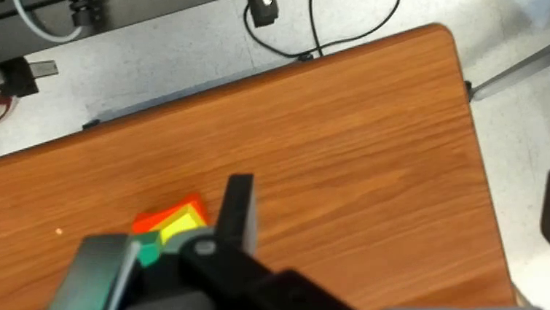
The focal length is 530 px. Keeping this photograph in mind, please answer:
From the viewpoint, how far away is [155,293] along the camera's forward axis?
0.113 m

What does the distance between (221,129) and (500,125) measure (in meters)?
1.013

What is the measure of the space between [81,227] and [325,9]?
838 mm

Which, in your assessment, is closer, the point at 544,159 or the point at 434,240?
the point at 434,240

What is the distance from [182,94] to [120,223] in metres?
0.746

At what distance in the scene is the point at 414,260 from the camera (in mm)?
537

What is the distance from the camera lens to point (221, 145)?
494 millimetres

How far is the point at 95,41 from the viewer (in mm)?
1189

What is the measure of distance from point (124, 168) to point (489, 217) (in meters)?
0.356

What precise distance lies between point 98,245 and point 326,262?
435 mm

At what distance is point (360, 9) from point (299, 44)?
0.522ft

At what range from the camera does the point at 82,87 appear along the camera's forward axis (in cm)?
121.1

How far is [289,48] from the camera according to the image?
121.2 centimetres

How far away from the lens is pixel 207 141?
1.614ft

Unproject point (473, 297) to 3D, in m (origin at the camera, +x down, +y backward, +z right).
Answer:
(0.149, -0.550, 0.206)

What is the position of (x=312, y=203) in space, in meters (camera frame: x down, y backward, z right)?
(0.047, -0.515, 0.036)

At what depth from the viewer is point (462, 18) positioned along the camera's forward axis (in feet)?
3.965

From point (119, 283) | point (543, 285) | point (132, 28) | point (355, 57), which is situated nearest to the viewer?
point (119, 283)

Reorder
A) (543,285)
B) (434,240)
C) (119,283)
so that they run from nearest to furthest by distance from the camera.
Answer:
(119,283) → (434,240) → (543,285)

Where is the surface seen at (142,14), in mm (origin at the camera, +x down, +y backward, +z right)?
(-125, -482, -118)

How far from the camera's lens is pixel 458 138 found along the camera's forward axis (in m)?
0.507

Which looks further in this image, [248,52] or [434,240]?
[248,52]

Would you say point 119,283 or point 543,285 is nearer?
point 119,283
